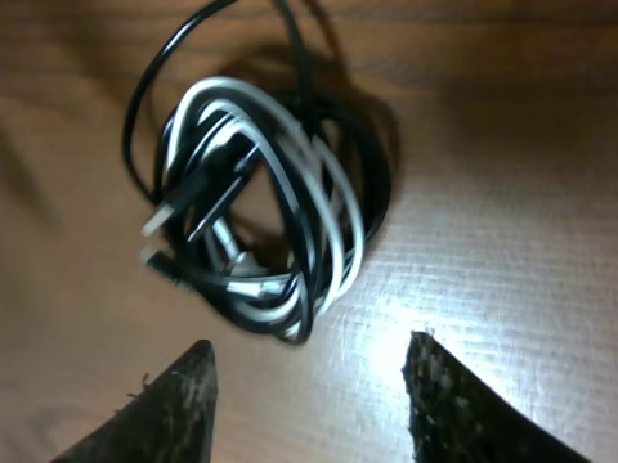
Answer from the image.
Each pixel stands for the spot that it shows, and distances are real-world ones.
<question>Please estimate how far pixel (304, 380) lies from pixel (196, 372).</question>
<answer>116 mm</answer>
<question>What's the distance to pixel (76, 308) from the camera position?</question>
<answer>246 mm</answer>
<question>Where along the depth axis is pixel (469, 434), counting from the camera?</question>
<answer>63 mm</answer>
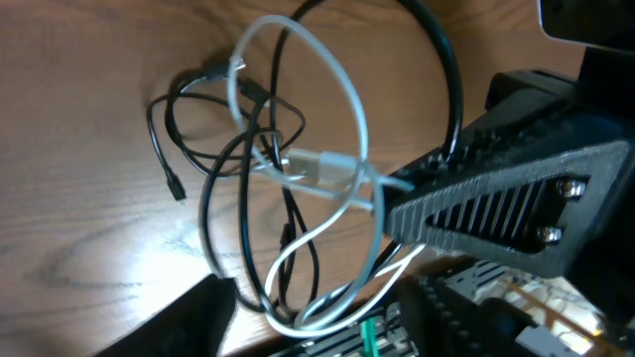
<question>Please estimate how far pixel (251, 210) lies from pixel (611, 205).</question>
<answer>319 mm</answer>
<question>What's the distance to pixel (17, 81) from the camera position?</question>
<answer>256 mm</answer>
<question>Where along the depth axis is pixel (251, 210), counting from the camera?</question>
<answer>370 mm</answer>
